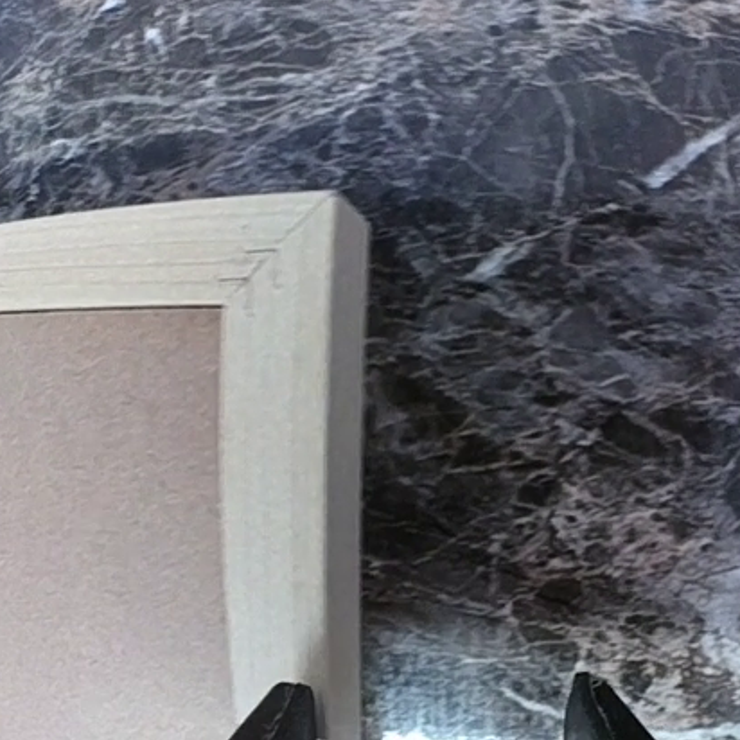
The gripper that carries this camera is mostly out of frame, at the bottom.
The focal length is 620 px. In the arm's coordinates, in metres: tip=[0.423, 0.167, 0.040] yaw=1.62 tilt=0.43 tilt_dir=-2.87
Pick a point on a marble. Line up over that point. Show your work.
Marble: at (699, 345)
Spot straight below the gripper: (453, 650)
Gap right in the image ≈ 0.047 m
Gap up in the image ≈ 0.062 m
Image right, in the arm's axes = (cos(yaw), sin(yaw)) = (cos(1.62), sin(1.62)) = (-0.049, 0.999)
Image up, in the arm's axes = (-sin(yaw), cos(yaw)) = (-0.999, -0.049)
Move = gap right · image right + gap up · image up = 0.047 · (-0.049, 0.999) + 0.062 · (-0.999, -0.049) = (-0.064, 0.044) m
Target = tip + move = (0.423, 0.167) + (-0.064, 0.044) = (0.359, 0.211) m
Distance to move = √((-0.064)² + 0.044²) = 0.078 m
Lined up before the move (within 0.02 m)? 0.078 ≥ 0.02, so no
